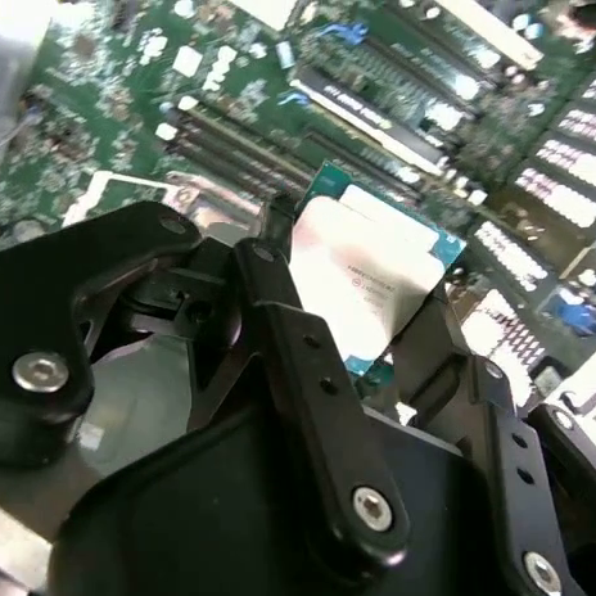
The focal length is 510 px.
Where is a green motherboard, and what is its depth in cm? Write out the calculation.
Position in the image: (212, 104)
Edge pixels: (43, 115), (554, 115)
Size in pixels = 554 - 43 = 511 px
Physical size: about 31.3 cm
Depth = focal length * physical size / size in pixels = 510 * 31.3 / 511 = 31.2 cm
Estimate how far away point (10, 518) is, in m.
0.059
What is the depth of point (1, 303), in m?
0.073
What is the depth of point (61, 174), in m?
0.317
